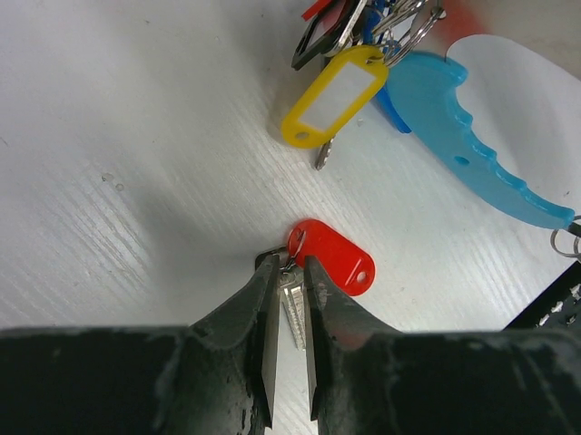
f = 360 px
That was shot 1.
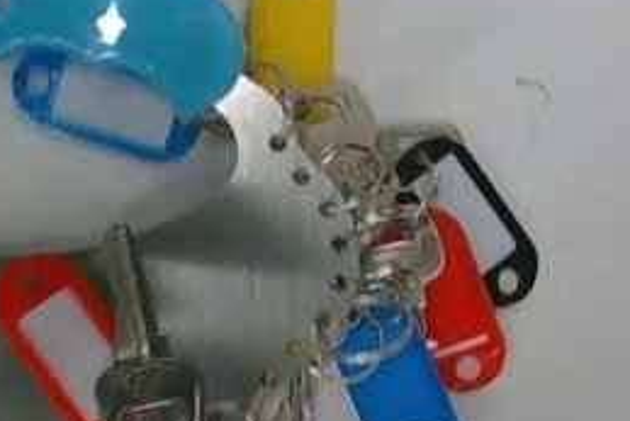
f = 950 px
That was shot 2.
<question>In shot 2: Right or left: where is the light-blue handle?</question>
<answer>Left</answer>
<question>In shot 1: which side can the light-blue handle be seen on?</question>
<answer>Right</answer>
